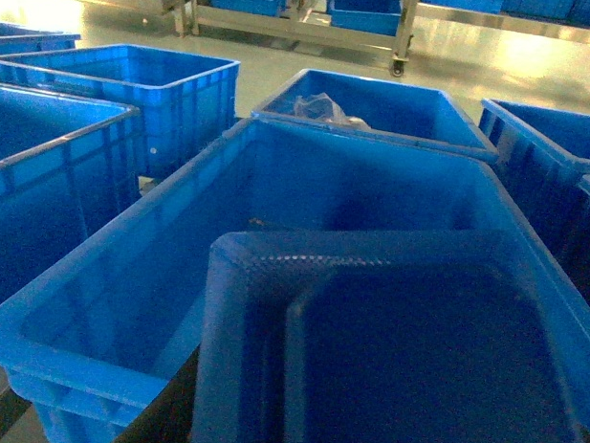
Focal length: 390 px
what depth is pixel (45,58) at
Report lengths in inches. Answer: about 30.1 inches
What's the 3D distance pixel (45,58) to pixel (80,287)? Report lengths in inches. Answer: about 29.1 inches
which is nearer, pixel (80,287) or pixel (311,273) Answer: pixel (311,273)
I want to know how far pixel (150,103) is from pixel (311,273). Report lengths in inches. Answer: about 23.9 inches
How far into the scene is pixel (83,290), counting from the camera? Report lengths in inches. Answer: about 8.9 inches
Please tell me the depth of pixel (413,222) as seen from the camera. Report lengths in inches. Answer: about 21.4 inches
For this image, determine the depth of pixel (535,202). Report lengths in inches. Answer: about 22.8 inches
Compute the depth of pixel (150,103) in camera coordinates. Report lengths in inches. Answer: about 24.4 inches
